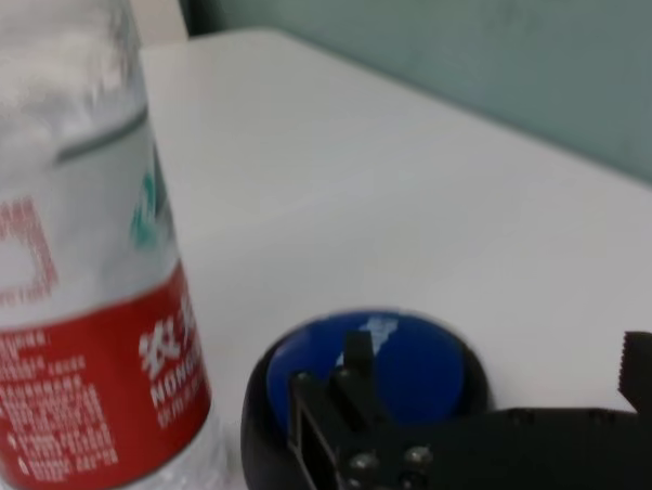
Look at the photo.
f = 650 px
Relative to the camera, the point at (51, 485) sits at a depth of 172 millimetres.
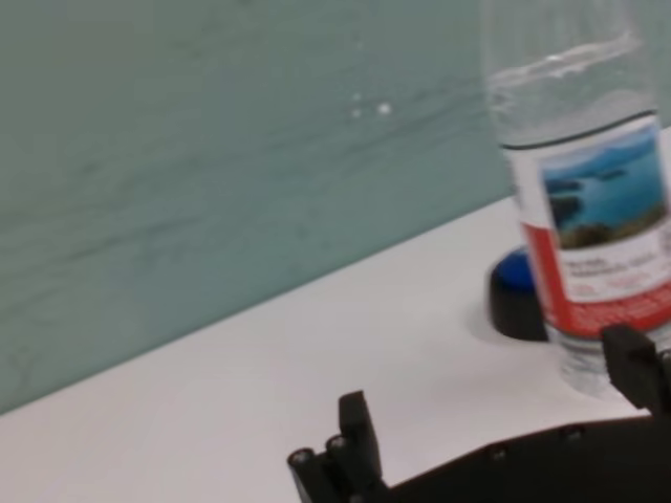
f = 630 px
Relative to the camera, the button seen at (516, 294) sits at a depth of 352 millimetres.
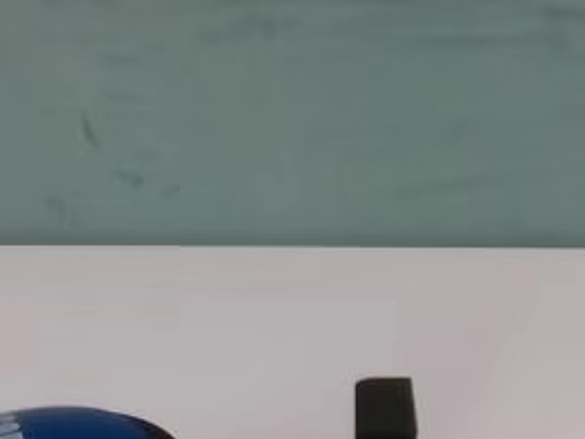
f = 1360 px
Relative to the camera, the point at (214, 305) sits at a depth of 480 millimetres.
